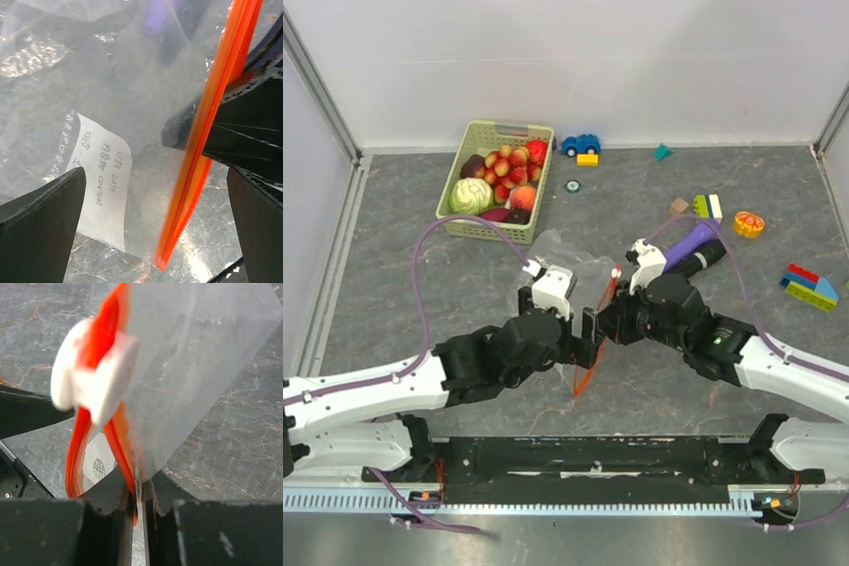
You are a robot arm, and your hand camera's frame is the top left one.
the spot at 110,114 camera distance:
12.1 inches
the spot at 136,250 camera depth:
11.0 inches
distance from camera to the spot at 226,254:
11.7 inches
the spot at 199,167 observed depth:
5.9 inches
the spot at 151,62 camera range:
13.0 inches
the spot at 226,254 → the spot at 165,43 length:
11.0 inches
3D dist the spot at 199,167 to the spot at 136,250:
6.8 inches
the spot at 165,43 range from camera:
13.4 inches
